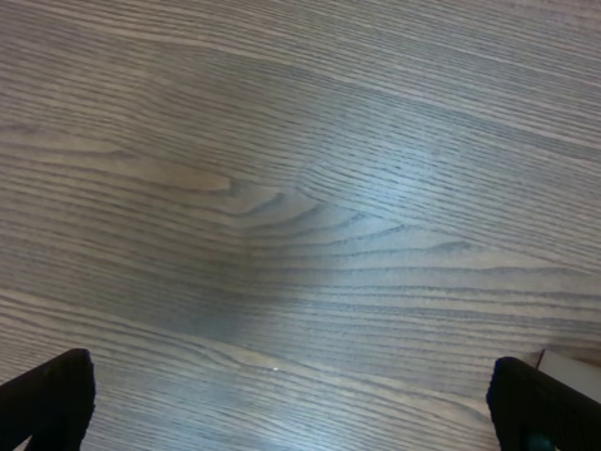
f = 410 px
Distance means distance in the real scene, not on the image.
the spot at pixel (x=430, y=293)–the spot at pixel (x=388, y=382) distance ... 8 cm
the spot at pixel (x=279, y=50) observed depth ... 29 cm
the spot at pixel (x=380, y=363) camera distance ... 32 cm
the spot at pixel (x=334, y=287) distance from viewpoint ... 31 cm
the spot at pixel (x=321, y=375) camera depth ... 32 cm
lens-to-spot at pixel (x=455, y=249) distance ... 31 cm
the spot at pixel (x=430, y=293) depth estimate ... 31 cm
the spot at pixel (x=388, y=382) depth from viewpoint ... 32 cm
